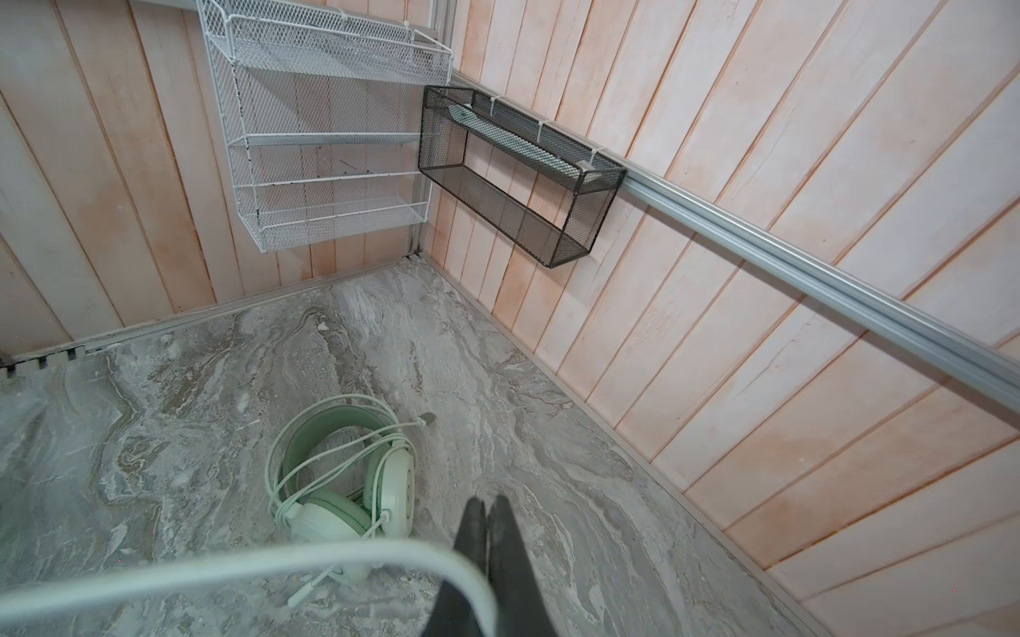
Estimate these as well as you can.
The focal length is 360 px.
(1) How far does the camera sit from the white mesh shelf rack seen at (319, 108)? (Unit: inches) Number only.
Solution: 24.1
